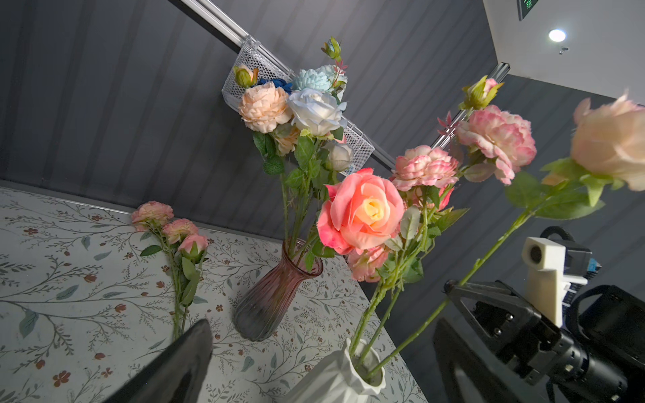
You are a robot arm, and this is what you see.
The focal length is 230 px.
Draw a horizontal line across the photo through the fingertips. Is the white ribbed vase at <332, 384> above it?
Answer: no
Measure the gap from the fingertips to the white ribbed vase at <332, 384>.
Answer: 27.2 cm
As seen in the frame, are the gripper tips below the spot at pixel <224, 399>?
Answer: no
